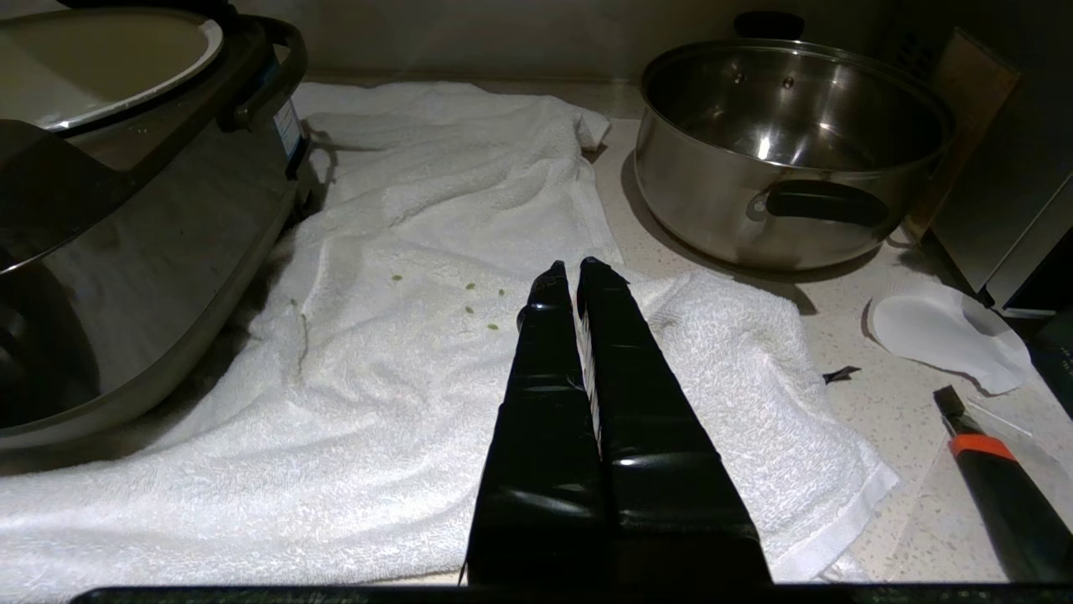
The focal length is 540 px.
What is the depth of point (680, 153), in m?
0.420
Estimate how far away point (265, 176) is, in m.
0.398
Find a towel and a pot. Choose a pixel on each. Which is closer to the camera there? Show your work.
Towel: at (292, 476), depth ≈ 32.0 cm
Pot: at (795, 135), depth ≈ 54.8 cm
Depths: 32.0 < 54.8
Closer to the camera: towel
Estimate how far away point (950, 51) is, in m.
0.464
